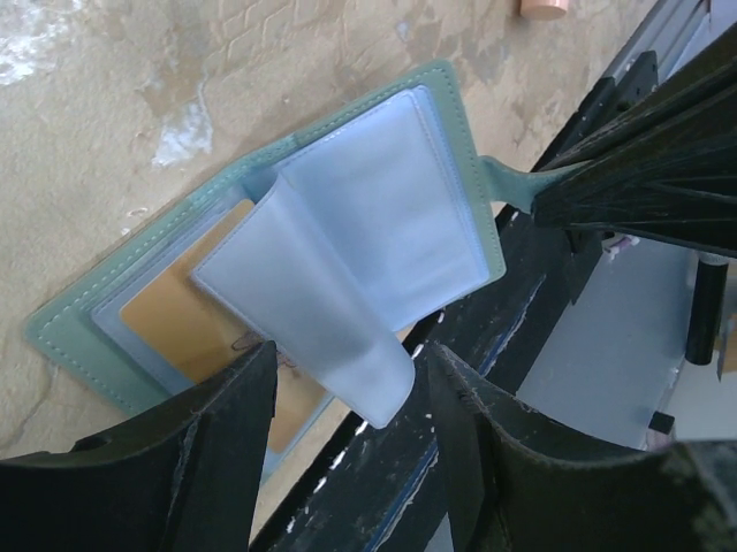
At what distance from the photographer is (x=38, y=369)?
12.3cm

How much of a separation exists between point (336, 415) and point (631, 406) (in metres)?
0.49

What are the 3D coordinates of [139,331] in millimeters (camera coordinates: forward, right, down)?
(129, -68, 15)

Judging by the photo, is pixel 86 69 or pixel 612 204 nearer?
pixel 86 69

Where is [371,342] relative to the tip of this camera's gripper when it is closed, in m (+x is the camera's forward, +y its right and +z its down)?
(0.022, 0.006, -0.001)

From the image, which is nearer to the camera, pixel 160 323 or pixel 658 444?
pixel 160 323

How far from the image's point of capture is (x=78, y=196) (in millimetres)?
123

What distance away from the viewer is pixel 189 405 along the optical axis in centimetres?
9.1

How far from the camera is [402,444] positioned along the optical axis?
243mm

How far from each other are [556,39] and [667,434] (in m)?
0.58

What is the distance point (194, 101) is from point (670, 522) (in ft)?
0.50

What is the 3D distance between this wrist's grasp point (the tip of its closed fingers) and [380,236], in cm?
4.9

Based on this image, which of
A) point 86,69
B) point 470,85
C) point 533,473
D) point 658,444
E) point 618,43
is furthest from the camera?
point 658,444

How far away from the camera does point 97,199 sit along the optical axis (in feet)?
0.41

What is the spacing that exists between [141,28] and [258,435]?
0.12 m

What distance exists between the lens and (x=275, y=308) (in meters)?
0.14

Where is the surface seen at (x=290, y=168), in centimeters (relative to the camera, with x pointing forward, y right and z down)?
(15.2, -2.9, -3.8)

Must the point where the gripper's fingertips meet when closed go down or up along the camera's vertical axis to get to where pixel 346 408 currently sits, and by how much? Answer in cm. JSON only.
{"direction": "down", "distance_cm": 3.7}

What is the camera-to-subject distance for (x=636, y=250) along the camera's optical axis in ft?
1.51

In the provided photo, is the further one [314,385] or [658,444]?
[658,444]

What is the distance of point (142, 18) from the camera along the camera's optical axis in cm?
12.6

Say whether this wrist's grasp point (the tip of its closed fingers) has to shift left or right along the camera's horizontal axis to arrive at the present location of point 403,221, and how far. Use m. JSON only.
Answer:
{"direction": "right", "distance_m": 0.019}

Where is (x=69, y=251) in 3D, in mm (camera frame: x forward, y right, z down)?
(124, -85, -8)

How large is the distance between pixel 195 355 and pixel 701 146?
15.5cm

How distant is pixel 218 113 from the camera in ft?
0.48

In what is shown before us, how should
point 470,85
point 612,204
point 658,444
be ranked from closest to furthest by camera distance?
point 612,204 < point 470,85 < point 658,444

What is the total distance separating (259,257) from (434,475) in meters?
0.19
